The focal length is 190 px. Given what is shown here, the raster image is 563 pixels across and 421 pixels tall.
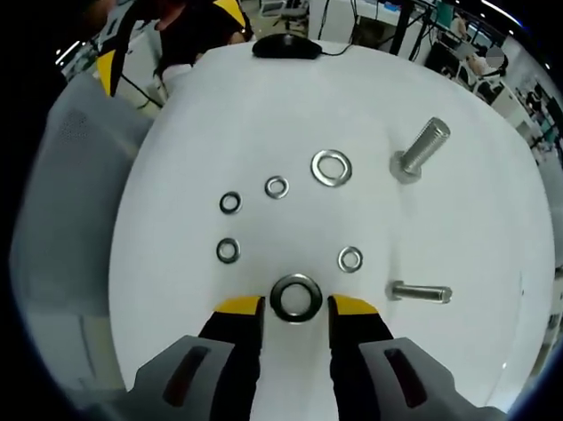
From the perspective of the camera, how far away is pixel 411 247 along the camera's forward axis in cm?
12.5

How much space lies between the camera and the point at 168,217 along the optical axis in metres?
0.146

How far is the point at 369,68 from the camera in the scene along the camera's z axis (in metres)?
0.210

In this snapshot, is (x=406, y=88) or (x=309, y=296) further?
(x=406, y=88)

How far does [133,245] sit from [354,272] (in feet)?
0.646

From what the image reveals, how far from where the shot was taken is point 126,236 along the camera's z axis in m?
0.143

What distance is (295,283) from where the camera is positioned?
124 mm

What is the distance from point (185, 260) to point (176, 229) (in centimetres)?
2.8

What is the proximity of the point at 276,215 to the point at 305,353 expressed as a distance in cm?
10.6

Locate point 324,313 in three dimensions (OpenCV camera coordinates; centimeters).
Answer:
(2.9, 7.2, 11.5)

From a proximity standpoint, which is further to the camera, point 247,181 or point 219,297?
point 247,181

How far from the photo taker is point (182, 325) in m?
0.116

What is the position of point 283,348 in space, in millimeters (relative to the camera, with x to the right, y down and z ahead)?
(0, 98, 108)

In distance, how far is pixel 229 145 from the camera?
0.166 m

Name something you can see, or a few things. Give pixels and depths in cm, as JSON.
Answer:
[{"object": "large bolt", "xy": [421, 148], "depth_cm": 10.6}]

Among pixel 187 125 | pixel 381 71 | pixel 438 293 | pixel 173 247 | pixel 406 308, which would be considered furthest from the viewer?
pixel 381 71

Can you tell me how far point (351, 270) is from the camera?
0.407 ft

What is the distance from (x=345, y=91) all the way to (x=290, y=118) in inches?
3.41
